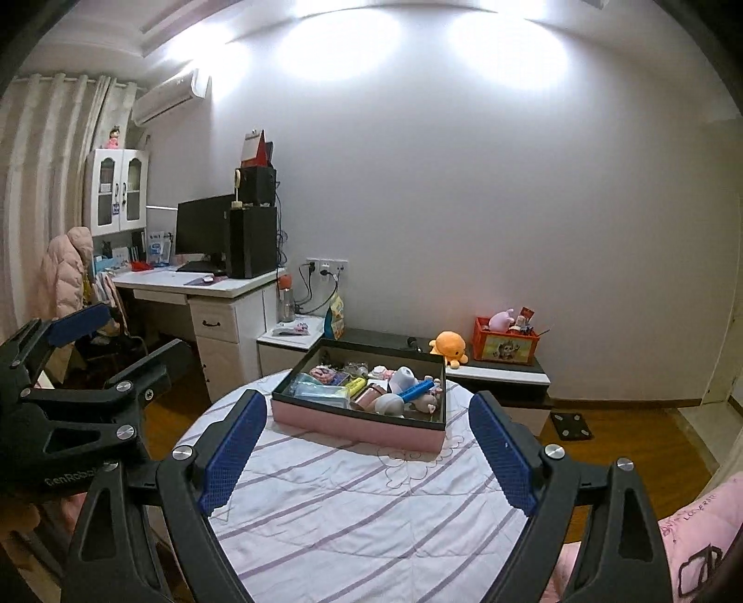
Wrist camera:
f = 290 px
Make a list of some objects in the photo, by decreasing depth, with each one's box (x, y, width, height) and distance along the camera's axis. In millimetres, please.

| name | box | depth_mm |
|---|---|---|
| black computer monitor | [175, 194, 59, 78] | 1466 |
| black speaker | [226, 205, 52, 73] | 1309 |
| black bathroom scale | [550, 411, 43, 30] | 1295 |
| red toy box | [472, 317, 68, 48] | 1289 |
| orange octopus plush toy | [429, 331, 40, 38] | 1250 |
| black speaker | [238, 167, 38, 39] | 1228 |
| white desk | [112, 267, 174, 135] | 1177 |
| blue cylindrical object | [399, 379, 36, 23] | 467 |
| pink storage box | [271, 339, 176, 114] | 384 |

